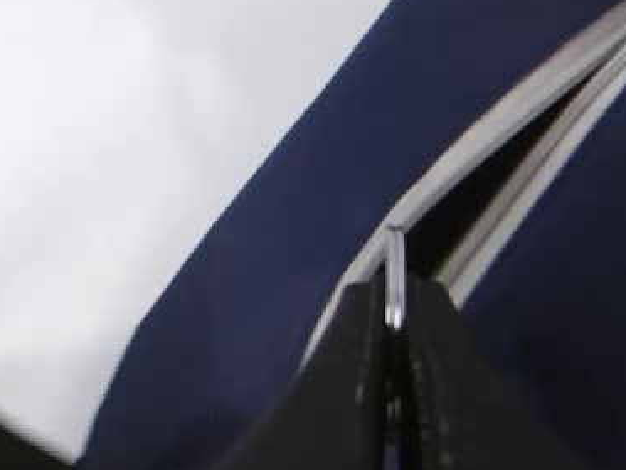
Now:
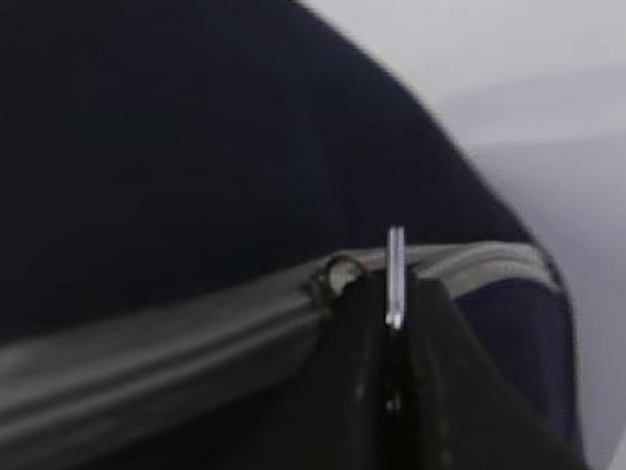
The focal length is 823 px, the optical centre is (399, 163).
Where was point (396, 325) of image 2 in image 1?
on the gripper
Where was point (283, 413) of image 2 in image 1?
on the gripper
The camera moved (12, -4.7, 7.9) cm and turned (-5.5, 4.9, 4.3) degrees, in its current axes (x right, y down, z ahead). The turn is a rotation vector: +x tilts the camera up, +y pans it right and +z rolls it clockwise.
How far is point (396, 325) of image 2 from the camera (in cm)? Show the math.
Same point in image 1: it moves with the camera, so can't triangulate
Depth by eye ≈ 10.5 cm
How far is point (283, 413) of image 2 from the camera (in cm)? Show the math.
Same point in image 1: it moves with the camera, so can't triangulate
Depth by eye ≈ 8.2 cm
